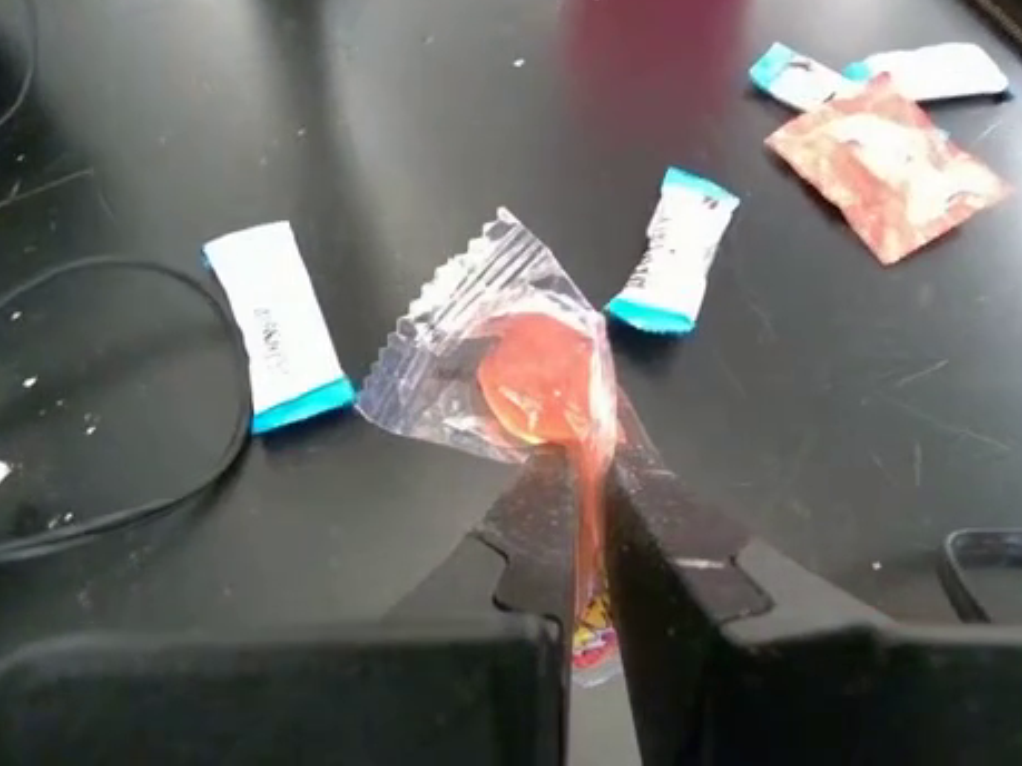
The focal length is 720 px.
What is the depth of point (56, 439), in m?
0.233
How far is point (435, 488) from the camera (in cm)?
23.9
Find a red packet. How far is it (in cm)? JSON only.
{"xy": [865, 145], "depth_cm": 33.3}
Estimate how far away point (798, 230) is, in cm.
31.8
